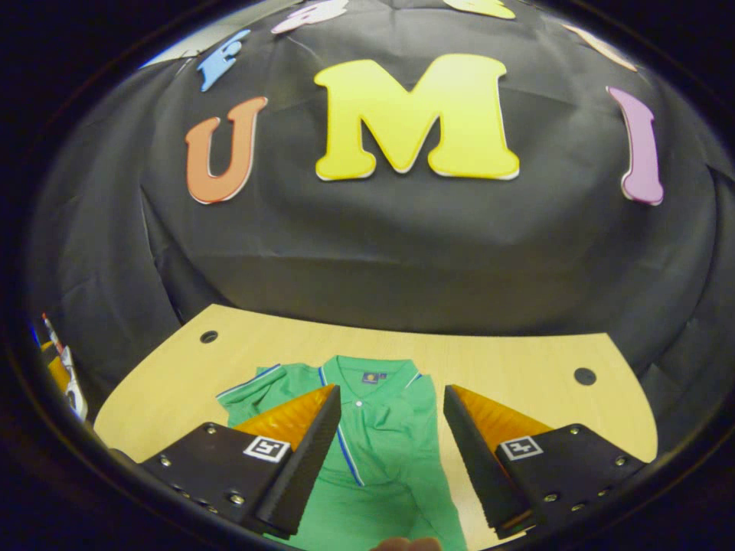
the spot at pixel (572,257) z distance from camera (mm)	325
the spot at pixel (187,246) distance from viewpoint (mm)	574
range to the spot at pixel (407,134) (mm)	338
the spot at pixel (558,311) distance from lens (mm)	382
camera depth of the spot at pixel (347,219) (mm)	428
lens-to-spot at pixel (242,360) distance (mm)	418
distance camera to the spot at pixel (437,260) (mm)	409
